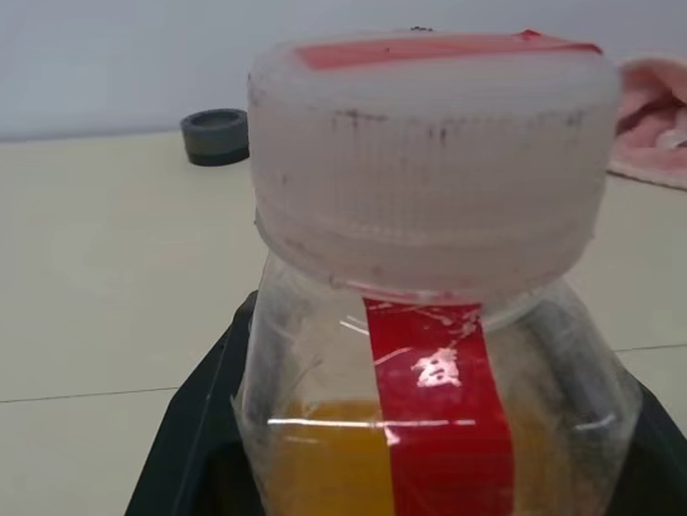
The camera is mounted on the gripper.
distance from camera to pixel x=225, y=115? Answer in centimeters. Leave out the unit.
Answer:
48.7
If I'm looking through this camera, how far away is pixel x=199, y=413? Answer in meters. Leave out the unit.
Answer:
0.065
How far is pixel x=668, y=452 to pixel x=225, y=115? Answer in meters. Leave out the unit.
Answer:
0.482
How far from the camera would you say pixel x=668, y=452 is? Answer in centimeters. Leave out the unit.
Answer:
6.4
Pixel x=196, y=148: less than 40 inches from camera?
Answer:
yes
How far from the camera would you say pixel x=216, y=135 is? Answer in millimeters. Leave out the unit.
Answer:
453
